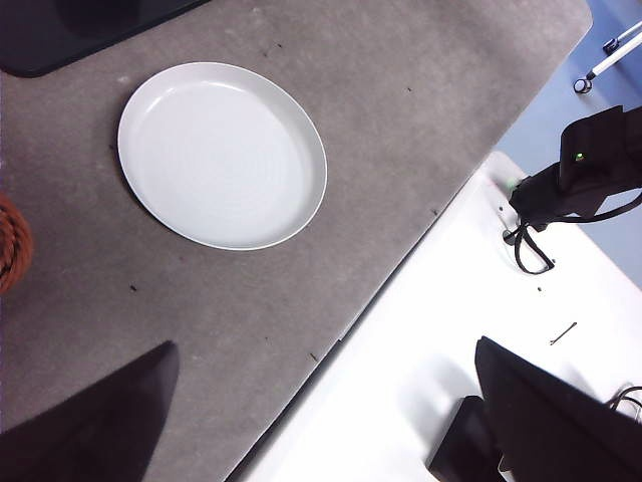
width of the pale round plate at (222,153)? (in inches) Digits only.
7.4
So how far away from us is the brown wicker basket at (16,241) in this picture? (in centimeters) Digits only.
27.9
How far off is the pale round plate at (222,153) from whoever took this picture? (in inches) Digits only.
16.6
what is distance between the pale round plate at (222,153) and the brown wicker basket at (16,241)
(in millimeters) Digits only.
188
